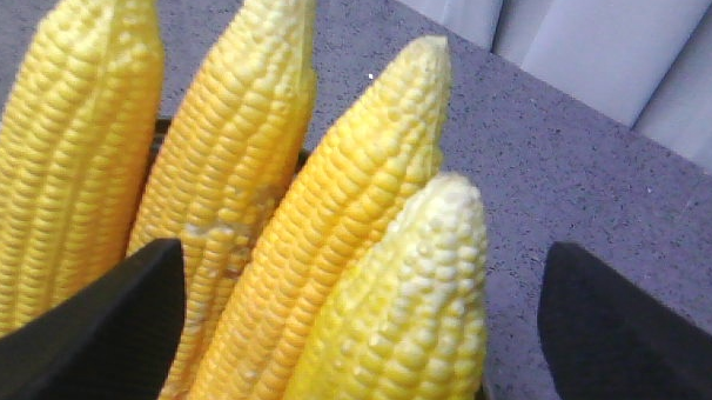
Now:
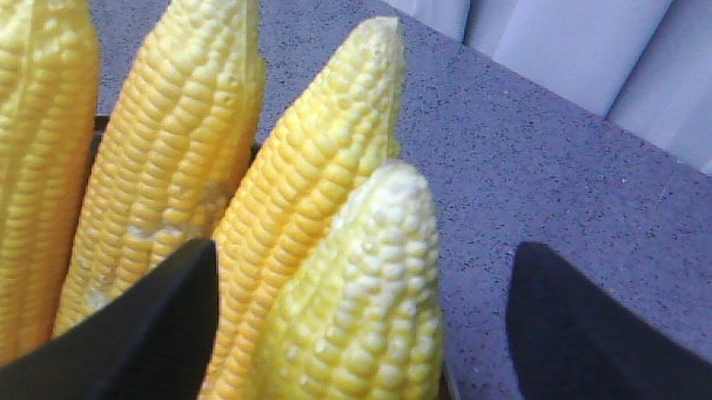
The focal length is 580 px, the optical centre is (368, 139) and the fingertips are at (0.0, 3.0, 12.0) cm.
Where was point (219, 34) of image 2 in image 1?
[278, 50]
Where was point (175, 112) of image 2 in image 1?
[235, 119]
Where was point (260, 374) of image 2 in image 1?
[313, 365]
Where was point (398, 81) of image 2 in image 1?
[445, 96]
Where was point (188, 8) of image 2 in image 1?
[251, 26]
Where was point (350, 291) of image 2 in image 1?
[405, 290]
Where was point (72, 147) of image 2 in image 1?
[135, 149]
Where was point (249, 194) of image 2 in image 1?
[301, 197]
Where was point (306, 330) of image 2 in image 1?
[361, 324]
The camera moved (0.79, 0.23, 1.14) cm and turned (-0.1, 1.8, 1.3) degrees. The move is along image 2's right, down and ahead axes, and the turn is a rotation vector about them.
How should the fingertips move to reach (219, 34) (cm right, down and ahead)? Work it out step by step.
Same point in image 1: (278, 50)
Lens distortion: small
With the camera's turn undone = (278, 50) rotated by (0.1, -1.8, -1.3) degrees = (257, 51)
Parallax in x = 257 - 219 = 38 px
Pixels from centre = 257 - 368 = -111 px
Depth = (focal length · move right - pixels from centre · move ahead) / parallax = (580 · 0.79 - (-111) · 1.14) / 38 = (458.2 - (-126.54)) / 38 = 584.74 / 38 = 15.4 cm
Right of the camera = (x - centre x) · depth / focal length = (219 - 368) · 15.4 / 580 = -4.0 cm
Down from the camera = (y - centre y) · depth / focal length = (34 - 139) · 15.4 / 580 = -2.8 cm
From the fingertips = (right, down, depth) - fingertips = (-4.0, -2.8, 15.4) - (0.0, 3.0, 12.0) = (-4.0, -5.8, 3.4) cm
Would the fingertips close on that exact spot? no
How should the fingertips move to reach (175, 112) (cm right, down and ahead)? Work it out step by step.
Same point in image 1: (235, 119)
Lens distortion: small
With the camera's turn undone = (235, 119) rotated by (0.1, -1.8, -1.3) degrees = (215, 121)
Parallax in x = 215 - 175 = 40 px
Pixels from centre = 215 - 368 = -153 px
Depth = (focal length · move right - pixels from centre · move ahead) / parallax = (580 · 0.79 - (-153) · 1.14) / 40 = (458.2 - (-174.42)) / 40 = 632.62 / 40 = 15.8 cm
Right of the camera = (x - centre x) · depth / focal length = (175 - 368) · 15.8 / 580 = -5.3 cm
Down from the camera = (y - centre y) · depth / focal length = (112 - 139) · 15.8 / 580 = -0.7 cm
From the fingertips = (right, down, depth) - fingertips = (-5.3, -0.7, 15.8) - (0.0, 3.0, 12.0) = (-5.3, -3.7, 3.8) cm
Would the fingertips close on that exact spot? no
